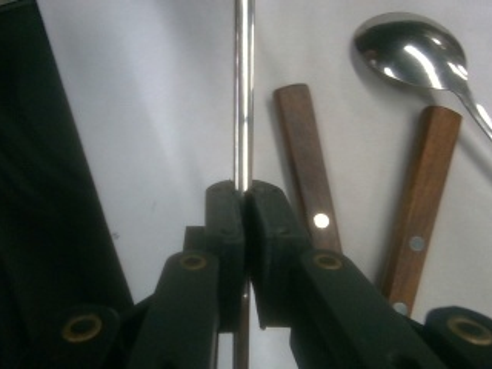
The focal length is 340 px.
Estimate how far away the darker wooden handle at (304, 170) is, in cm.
15.2
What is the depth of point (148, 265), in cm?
15.0
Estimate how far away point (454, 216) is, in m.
0.15
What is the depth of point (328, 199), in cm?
14.1
